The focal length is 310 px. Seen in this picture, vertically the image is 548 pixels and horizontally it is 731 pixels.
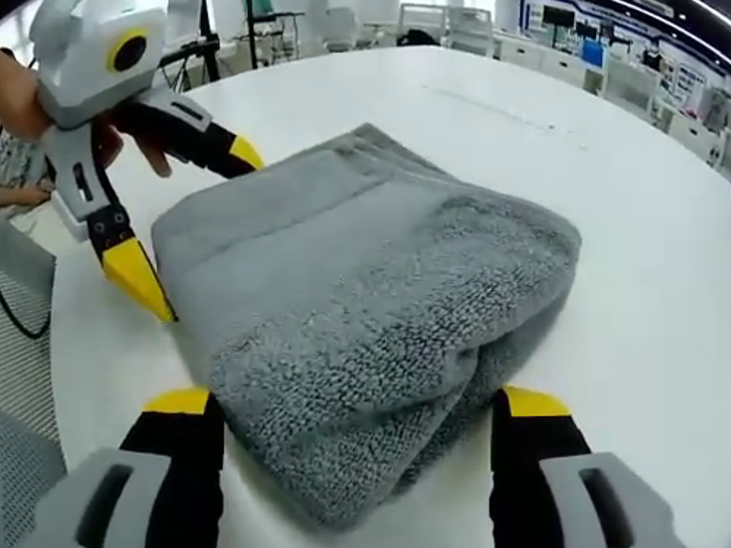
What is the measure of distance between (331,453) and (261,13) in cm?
205.7

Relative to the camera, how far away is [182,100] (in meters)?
0.157

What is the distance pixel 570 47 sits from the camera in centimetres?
334.9

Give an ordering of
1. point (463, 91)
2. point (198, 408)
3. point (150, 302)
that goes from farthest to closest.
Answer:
point (463, 91)
point (150, 302)
point (198, 408)

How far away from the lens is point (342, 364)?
9.0cm

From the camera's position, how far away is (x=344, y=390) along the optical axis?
84mm

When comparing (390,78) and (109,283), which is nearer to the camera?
(109,283)

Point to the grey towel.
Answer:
[369,301]

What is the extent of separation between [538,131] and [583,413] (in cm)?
37.0

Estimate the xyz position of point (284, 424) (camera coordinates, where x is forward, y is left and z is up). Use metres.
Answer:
(0.081, 0.023, -0.044)

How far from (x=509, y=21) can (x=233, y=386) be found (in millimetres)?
7208

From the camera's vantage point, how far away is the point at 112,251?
0.104 meters

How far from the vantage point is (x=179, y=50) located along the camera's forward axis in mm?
516

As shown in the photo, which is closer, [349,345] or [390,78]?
[349,345]

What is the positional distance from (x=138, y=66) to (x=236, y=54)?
2.166 meters

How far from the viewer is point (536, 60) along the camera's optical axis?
1802 millimetres

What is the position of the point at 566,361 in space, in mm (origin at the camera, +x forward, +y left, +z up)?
(137, -109, -48)

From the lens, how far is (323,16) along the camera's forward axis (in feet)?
8.632
